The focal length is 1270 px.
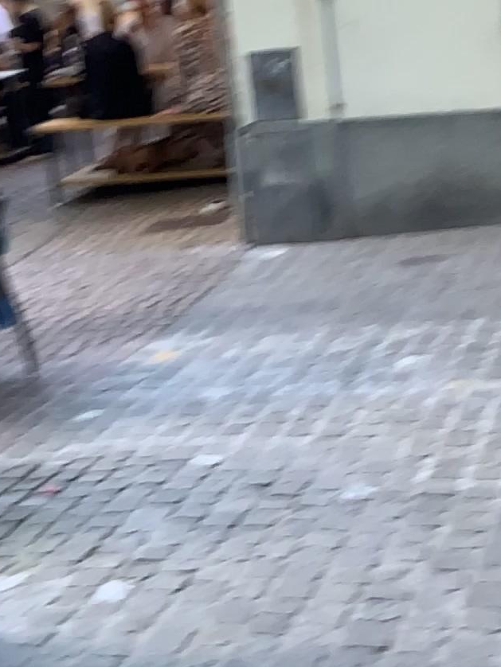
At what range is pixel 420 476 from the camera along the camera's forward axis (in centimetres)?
366

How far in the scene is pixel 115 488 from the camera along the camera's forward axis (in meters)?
3.93

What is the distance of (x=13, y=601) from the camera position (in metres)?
3.18

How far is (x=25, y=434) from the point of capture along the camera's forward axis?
15.3 ft
